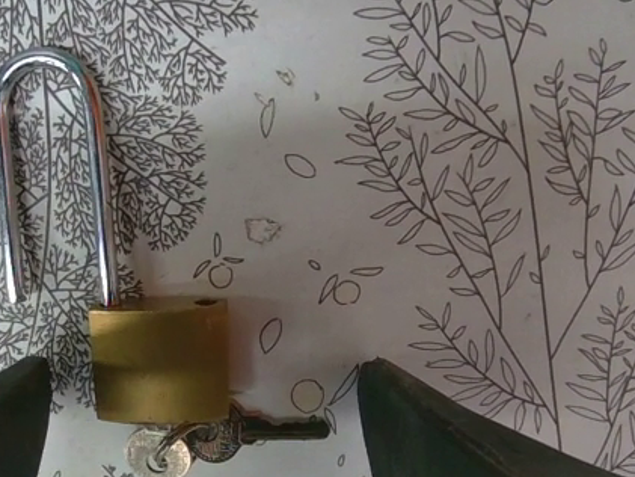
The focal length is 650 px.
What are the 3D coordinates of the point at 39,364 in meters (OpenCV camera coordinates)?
(-0.061, 0.027, 0.134)

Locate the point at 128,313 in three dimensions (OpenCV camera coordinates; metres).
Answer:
(-0.040, 0.016, 0.132)

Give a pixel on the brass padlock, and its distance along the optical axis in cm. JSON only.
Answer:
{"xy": [159, 358], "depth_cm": 13.4}

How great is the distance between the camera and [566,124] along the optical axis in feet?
0.487

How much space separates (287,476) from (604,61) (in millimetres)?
114

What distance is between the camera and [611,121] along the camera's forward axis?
0.150 metres

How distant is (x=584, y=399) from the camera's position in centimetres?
16.3

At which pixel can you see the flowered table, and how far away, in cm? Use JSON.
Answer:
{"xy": [496, 150], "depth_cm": 14.8}

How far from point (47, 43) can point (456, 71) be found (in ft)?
0.276

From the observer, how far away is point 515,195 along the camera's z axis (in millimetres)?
150

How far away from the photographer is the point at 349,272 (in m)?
0.149

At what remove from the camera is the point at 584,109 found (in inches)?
5.84

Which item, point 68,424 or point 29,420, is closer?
point 29,420

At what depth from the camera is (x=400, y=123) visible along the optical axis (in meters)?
0.144

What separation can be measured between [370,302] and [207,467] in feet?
0.185

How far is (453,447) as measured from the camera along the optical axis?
9.5 cm

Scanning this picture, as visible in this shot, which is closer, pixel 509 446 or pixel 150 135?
pixel 509 446

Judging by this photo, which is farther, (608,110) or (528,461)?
(608,110)

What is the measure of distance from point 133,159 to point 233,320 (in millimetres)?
42
